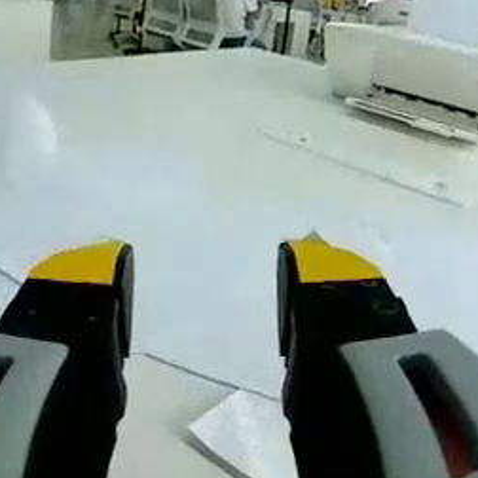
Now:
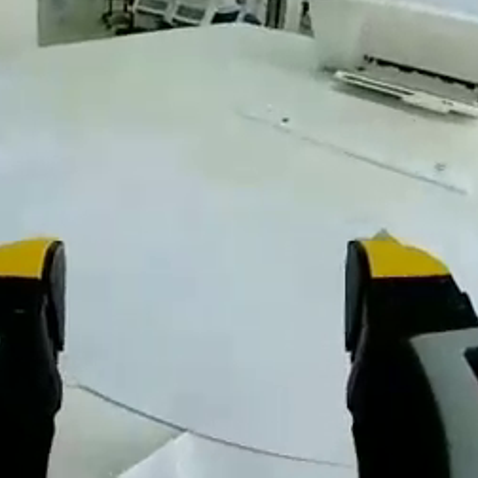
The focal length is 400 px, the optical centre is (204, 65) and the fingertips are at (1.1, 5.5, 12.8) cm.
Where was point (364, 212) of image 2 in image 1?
[375, 224]
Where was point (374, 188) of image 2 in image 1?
[384, 203]
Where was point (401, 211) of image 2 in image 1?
[406, 224]
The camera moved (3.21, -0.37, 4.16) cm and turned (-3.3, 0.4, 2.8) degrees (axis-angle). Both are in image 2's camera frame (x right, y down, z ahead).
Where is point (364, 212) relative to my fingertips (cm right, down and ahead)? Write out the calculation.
In image 1: (375, 224)
Lens distortion: too large to triangulate
Depth ~ 29.5 cm
Right of the camera ~ 13.2 cm
Down from the camera ~ 12.2 cm
From the fingertips = (right, down, depth) - fingertips = (13.2, 12.2, 29.5) - (1.1, 5.5, 12.8) = (12.1, 6.7, 16.7) cm
Between the fingers? no
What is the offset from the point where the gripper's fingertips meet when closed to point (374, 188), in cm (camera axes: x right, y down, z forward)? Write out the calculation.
In image 1: (384, 203)
Lens distortion: too large to triangulate
Depth ~ 33.3 cm
Right of the camera ~ 15.7 cm
Down from the camera ~ 11.4 cm
From the fingertips = (right, down, depth) - fingertips = (15.7, 11.4, 33.3) - (1.1, 5.5, 12.8) = (14.6, 5.9, 20.5) cm
Between the fingers? no
